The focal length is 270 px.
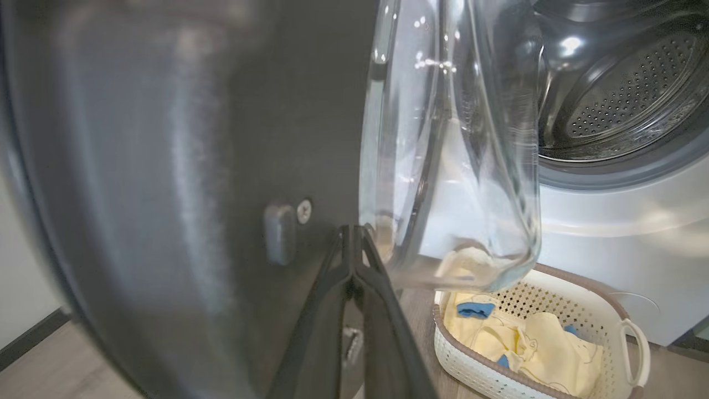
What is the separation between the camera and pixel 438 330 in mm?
431

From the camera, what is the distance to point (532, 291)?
0.533 m

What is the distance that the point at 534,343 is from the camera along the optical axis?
0.466 meters

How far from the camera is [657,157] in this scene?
35.2cm

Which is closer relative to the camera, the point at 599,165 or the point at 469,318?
the point at 599,165

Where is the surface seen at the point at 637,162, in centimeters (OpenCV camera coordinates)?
(40.6, -4.5, 37.1)

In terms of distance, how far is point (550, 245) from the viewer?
482mm

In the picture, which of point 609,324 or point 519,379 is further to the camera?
point 609,324

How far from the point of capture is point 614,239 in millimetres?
421

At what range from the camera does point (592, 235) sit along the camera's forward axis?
438mm

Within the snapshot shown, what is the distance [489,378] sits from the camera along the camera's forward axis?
40.0 cm

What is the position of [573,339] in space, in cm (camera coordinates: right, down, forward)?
(37.9, 25.3, 45.3)

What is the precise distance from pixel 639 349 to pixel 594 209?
0.686ft

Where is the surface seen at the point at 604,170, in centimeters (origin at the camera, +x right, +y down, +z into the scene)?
(37.8, -3.4, 39.8)

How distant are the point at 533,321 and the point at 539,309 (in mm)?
64

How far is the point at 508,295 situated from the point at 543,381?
0.179 meters

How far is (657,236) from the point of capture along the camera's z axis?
0.386m

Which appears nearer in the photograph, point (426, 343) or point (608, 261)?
point (608, 261)

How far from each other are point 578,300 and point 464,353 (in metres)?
0.268

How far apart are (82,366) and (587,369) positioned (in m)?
0.979

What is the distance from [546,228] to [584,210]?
0.207ft
